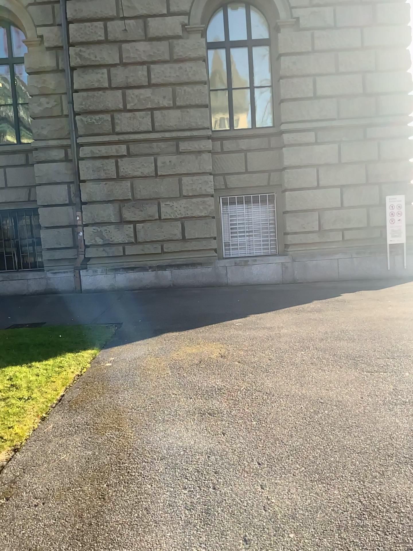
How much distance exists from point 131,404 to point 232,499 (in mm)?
1529

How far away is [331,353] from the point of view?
484cm

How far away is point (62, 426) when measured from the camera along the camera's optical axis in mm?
3363

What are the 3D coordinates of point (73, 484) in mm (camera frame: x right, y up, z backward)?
(-756, -1226, -2605)

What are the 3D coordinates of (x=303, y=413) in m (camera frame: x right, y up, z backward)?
(0.73, -1.07, -3.39)

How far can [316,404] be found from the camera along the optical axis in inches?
139

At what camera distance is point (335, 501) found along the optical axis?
2.34m

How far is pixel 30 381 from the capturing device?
436cm

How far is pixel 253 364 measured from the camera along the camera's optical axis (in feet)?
15.4

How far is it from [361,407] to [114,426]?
6.08 ft

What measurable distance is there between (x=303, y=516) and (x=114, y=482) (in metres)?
1.07

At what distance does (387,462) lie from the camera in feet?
8.75

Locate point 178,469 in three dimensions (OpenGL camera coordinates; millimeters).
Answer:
(-160, -1181, -2699)

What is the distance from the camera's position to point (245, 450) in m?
2.88

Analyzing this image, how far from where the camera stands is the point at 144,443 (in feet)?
9.97
